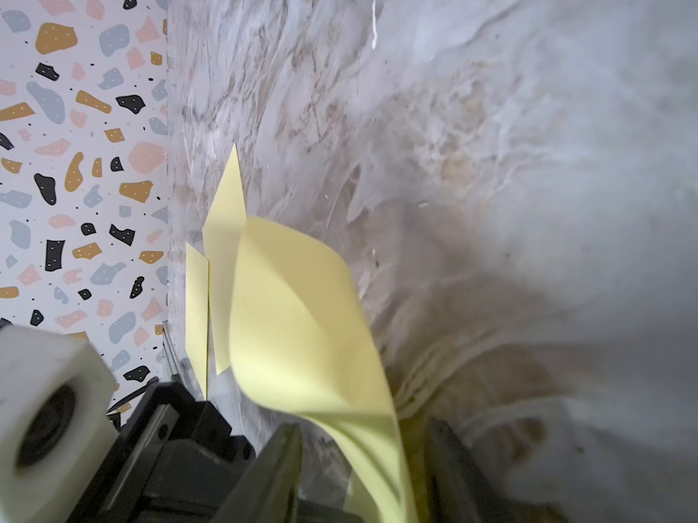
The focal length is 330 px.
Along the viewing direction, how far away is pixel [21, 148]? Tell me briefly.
I'd say 57.1 centimeters.
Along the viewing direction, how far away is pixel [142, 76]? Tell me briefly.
I'd say 63.7 centimeters.
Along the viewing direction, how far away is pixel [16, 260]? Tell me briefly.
I'd say 59.2 centimeters.
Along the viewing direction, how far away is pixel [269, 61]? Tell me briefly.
I'd say 19.8 centimeters.
